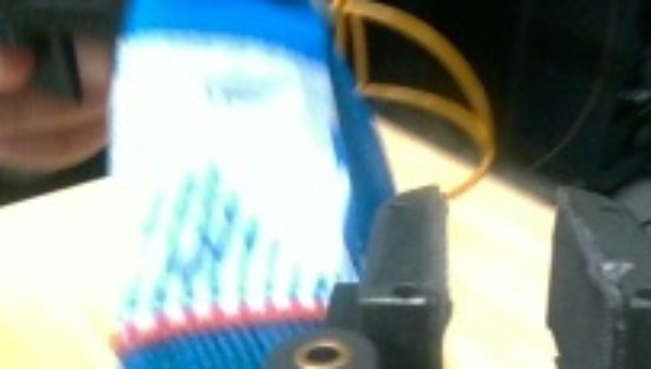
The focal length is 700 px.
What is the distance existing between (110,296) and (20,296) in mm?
65

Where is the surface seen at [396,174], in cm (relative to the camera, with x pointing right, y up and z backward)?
(7.7, 1.0, -73.8)

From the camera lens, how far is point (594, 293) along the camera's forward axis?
0.254 feet

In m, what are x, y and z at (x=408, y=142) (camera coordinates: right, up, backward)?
(0.099, 0.048, -0.808)

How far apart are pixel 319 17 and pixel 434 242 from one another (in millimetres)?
77

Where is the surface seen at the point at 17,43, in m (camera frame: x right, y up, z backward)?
(-0.066, 0.030, -0.164)

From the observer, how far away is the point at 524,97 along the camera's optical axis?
1715 millimetres

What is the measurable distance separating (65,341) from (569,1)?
1349 millimetres

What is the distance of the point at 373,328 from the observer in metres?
0.07

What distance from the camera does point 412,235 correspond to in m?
0.09

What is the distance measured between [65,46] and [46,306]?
1.360ft

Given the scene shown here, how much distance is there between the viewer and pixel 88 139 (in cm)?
23.4

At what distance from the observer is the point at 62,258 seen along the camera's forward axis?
603 mm

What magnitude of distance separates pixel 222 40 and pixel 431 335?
0.08 m

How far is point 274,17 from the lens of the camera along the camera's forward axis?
144 mm

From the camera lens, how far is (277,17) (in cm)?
14.4

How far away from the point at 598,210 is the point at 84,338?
481mm

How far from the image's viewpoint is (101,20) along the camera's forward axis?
6.35 inches
